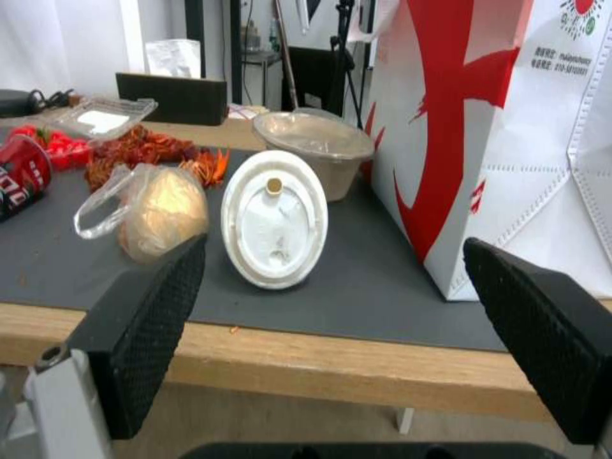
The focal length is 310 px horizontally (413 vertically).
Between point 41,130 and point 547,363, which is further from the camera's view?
point 41,130

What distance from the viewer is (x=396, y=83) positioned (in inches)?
13.51

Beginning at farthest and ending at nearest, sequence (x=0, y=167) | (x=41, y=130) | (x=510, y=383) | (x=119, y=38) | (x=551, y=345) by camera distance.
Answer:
1. (x=119, y=38)
2. (x=41, y=130)
3. (x=0, y=167)
4. (x=510, y=383)
5. (x=551, y=345)

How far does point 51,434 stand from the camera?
56mm

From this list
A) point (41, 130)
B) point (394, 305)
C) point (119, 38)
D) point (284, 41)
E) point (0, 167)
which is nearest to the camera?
point (394, 305)

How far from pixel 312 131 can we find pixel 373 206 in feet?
0.47

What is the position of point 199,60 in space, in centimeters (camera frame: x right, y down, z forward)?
(-25.8, -30.2, 73.4)

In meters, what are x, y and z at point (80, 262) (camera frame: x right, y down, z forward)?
(-0.212, 0.024, 0.286)

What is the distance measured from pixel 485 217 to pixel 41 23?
1.03m

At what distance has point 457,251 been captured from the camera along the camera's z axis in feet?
0.83

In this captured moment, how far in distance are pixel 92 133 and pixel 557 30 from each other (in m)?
0.61

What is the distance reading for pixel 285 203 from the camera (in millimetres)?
254

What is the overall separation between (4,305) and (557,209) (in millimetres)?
446

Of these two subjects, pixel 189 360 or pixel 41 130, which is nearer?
pixel 189 360

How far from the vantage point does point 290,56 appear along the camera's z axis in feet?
8.75

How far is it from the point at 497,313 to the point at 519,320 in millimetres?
11

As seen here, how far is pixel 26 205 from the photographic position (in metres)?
0.36

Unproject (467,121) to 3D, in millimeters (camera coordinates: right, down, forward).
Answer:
(124, -62, 238)

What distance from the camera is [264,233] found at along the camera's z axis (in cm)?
25.4

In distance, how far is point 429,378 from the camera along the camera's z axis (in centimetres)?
20.9

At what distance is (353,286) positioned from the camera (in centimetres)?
28.2

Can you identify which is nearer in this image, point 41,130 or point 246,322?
point 246,322

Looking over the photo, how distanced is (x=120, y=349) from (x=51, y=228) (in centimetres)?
34.9
